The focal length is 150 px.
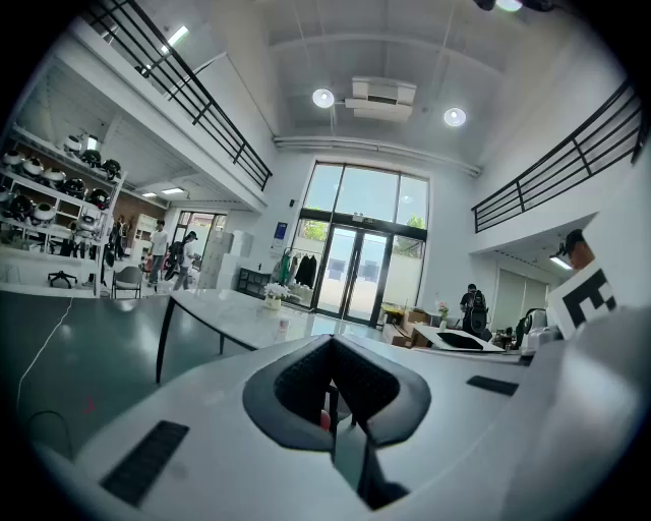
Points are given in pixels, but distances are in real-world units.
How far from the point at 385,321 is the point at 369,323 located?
404 millimetres

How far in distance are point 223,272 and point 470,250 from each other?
630.8 cm

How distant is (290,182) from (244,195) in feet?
4.658

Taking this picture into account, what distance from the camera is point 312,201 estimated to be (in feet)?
13.705

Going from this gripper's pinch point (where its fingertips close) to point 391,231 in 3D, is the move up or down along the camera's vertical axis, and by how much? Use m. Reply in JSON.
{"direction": "up", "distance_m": 0.796}

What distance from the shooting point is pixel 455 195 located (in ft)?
11.031

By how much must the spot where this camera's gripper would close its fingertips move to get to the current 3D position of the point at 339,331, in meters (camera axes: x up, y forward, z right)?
(-1.372, 2.812, 0.193)

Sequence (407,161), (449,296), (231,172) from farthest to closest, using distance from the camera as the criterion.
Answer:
(407,161) > (449,296) > (231,172)

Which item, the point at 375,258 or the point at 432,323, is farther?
the point at 375,258

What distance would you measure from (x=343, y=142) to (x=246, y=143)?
8.194ft

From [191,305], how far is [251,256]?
3509 mm

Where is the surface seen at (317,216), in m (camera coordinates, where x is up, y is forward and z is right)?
(1.200, 4.068, -0.307)

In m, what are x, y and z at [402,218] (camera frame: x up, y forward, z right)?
(1.125, 3.798, 1.946)

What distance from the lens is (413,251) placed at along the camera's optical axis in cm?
364.9

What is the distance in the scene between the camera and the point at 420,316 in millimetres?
2837

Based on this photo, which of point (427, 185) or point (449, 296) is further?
point (427, 185)

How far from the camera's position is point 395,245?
12.251ft

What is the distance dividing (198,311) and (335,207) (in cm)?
393.1

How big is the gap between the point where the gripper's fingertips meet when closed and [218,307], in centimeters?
95.1

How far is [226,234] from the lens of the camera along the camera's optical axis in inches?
143.61

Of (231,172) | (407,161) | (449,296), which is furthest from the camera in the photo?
(407,161)

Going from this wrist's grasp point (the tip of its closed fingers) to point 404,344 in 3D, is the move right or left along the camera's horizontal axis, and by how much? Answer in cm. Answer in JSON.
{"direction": "right", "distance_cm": 131.0}

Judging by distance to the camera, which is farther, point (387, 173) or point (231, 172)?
point (387, 173)

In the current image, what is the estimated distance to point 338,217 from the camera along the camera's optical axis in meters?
4.002

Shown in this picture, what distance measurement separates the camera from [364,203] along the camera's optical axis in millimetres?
3994

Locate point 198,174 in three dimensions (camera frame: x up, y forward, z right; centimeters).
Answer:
(174.5, 231.5, -264.1)

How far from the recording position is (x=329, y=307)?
3767 mm
